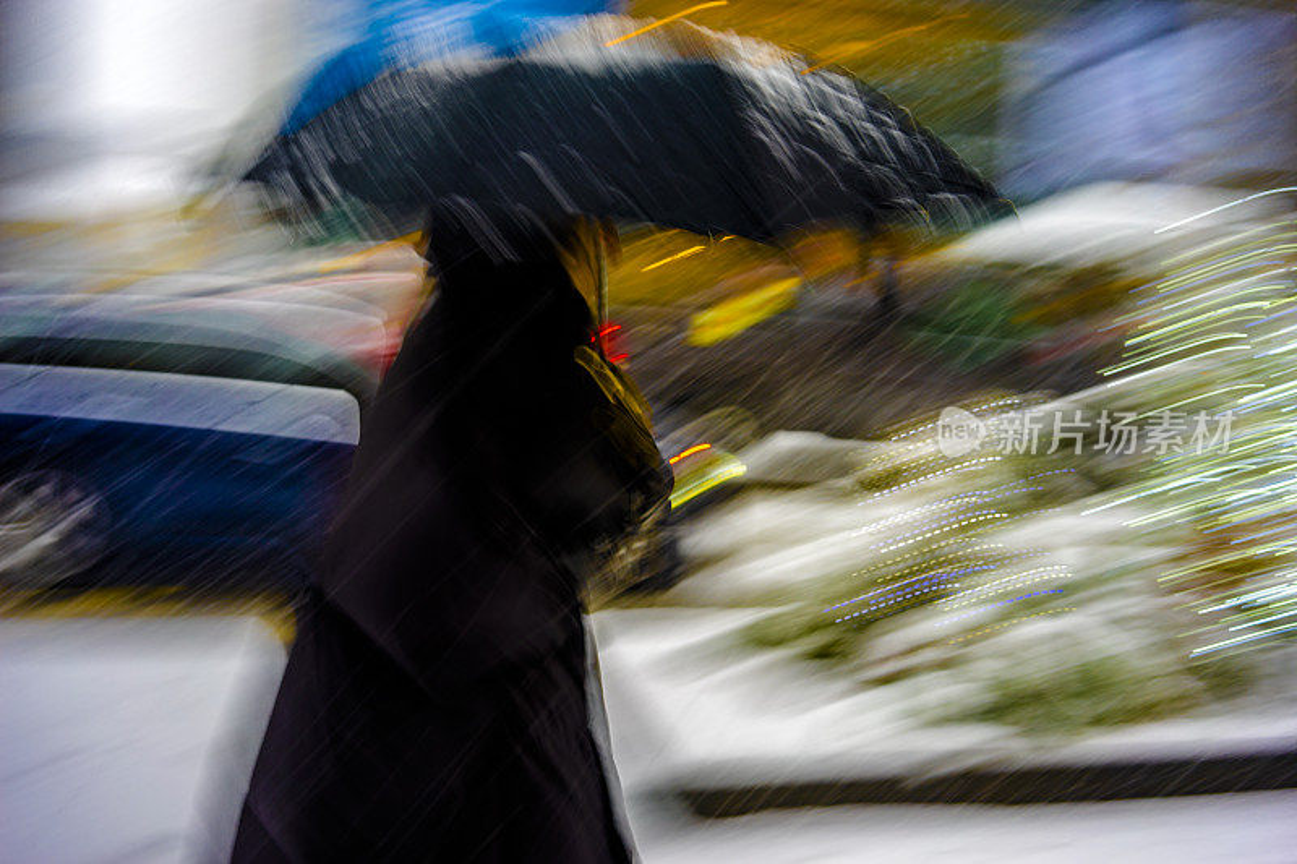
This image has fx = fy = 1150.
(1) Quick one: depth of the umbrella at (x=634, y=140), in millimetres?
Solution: Depth: 1560 mm.
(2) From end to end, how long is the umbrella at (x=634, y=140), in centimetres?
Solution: 100.0 cm or so.
